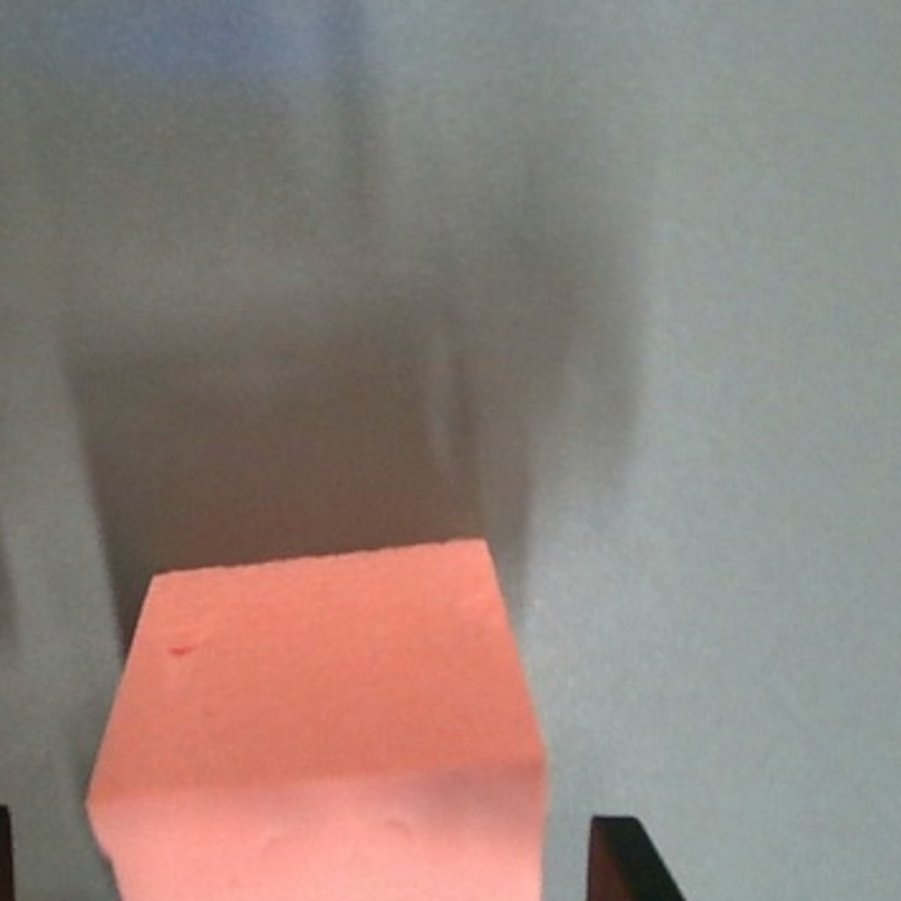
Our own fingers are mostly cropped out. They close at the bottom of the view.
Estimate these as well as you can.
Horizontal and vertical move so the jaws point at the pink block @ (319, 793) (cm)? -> right 0.5, then up 3.0
